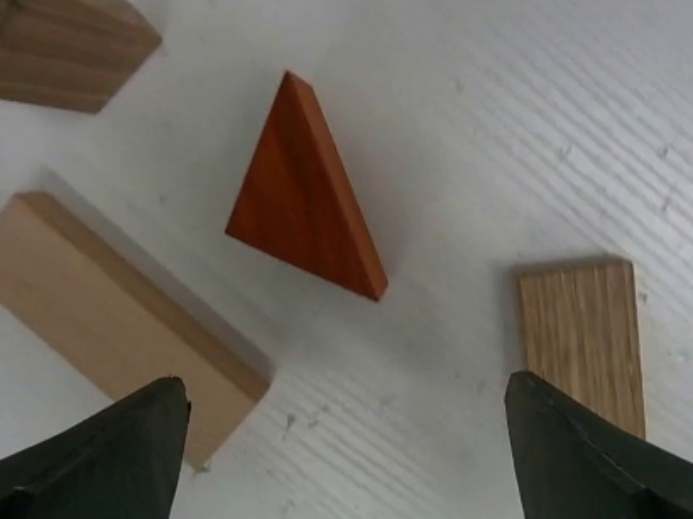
Question: From the camera's view, is it false that the shorter tan rectangular wooden block at [39, 262] is to the right of the gripper?
A. no
B. yes
Answer: B. yes

Question: A cursor meant for the orange triangle at [294, 212] was placed on the shorter tan rectangular wooden block at [39, 262] by mistake. Which direction, as seen in this photo, corrects it: right or left?
A. right
B. left
Answer: A. right

Question: Does moving the short dark brown wooden block at [14, 27] to the image centre require increasing its x-coordinate?
A. yes
B. no
Answer: A. yes

Question: If a cloth were dragged sideways across the view toward the left, which would be the final one it met, the orange triangle at [294, 212] or the short dark brown wooden block at [14, 27]?
A. the orange triangle
B. the short dark brown wooden block
Answer: B. the short dark brown wooden block

Question: If the photo were a map with north at the top, would the orange triangle at [294, 212] be south of the short dark brown wooden block at [14, 27]?
A. yes
B. no
Answer: A. yes

